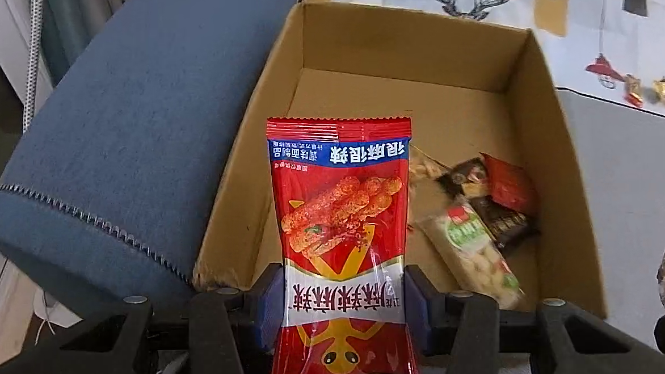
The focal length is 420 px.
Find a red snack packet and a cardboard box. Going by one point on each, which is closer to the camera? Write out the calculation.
Red snack packet: pixel (340, 175), depth: about 16.1 cm
Cardboard box: pixel (472, 85), depth: about 50.2 cm
Comparison: 16.1 < 50.2
Closer: red snack packet
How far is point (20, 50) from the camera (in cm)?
78.0
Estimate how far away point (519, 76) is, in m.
0.455
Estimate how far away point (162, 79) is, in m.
0.329
